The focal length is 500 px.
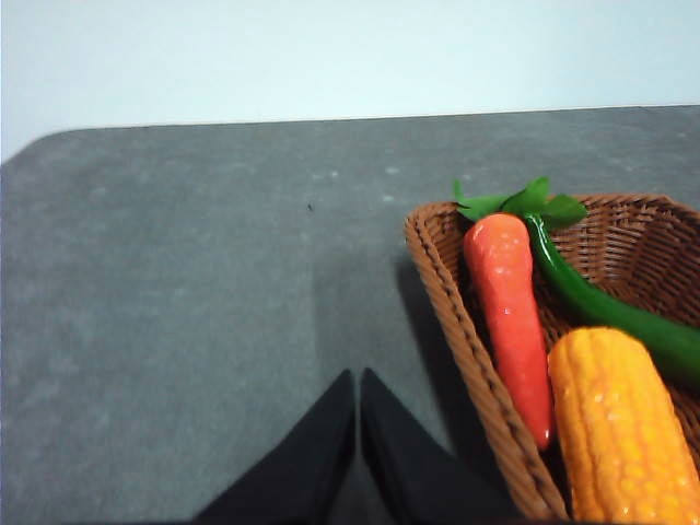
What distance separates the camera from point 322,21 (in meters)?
0.66

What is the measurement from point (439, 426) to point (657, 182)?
0.43 metres

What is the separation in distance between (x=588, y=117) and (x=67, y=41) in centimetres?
71.9

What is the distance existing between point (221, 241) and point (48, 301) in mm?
133

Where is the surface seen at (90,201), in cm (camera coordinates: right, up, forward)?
(-27.0, 5.9, 49.2)

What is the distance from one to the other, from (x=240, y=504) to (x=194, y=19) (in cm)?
68.7

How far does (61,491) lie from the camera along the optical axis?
0.754 feet

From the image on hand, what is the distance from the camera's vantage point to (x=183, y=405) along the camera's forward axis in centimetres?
27.4

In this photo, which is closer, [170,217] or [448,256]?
[448,256]

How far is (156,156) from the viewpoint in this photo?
60.0cm

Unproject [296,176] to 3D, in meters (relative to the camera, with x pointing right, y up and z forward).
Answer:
(-0.074, 0.094, 0.549)

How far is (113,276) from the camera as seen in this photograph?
1.252 feet

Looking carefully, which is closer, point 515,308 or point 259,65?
point 515,308

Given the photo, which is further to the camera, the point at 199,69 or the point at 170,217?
the point at 199,69

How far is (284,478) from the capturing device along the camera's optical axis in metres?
0.08

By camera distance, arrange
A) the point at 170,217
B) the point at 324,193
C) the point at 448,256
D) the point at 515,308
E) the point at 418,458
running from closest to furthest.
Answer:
the point at 418,458, the point at 515,308, the point at 448,256, the point at 170,217, the point at 324,193

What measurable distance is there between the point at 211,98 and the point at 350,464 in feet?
2.21

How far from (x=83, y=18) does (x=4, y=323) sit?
0.46m

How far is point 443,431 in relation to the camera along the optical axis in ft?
0.85

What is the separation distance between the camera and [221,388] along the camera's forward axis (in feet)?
0.93

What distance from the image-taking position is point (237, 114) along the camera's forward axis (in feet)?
2.33

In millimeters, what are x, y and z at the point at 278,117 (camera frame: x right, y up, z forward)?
(-124, 209, 721)

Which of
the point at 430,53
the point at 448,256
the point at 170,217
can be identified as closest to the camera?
the point at 448,256
